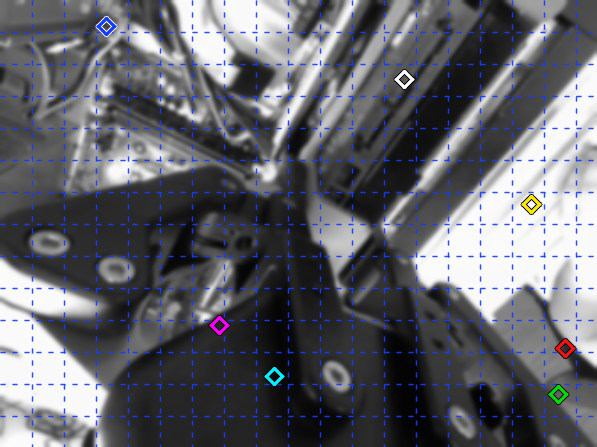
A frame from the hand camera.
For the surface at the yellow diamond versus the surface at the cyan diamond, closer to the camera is the surface at the cyan diamond.
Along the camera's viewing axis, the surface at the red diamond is 81.6 centimeters out.
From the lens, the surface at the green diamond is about 70.7 centimeters away.
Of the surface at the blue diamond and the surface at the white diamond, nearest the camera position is the surface at the white diamond.
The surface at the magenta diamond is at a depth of 7.0 centimeters.
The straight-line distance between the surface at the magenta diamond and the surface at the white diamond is 10.0 centimeters.
